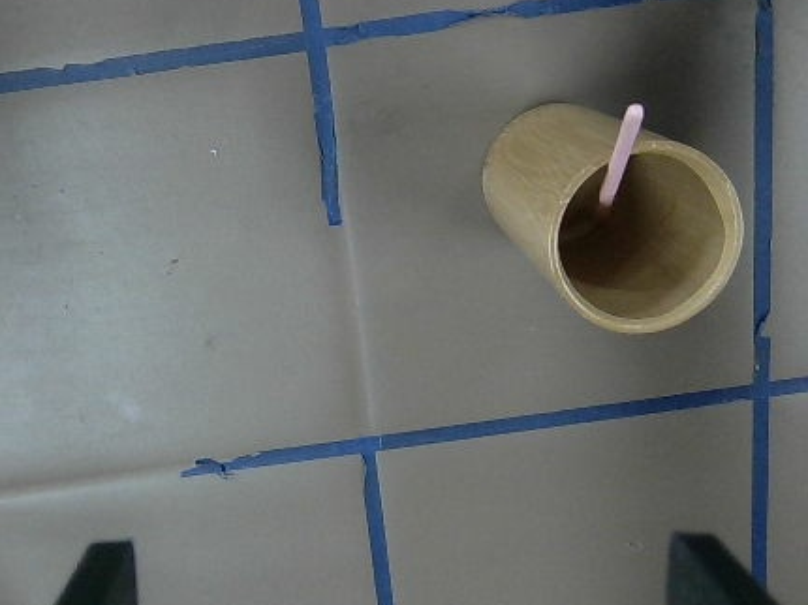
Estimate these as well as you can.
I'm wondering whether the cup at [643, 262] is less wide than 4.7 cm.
nope
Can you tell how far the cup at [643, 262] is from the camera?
about 42.0 cm
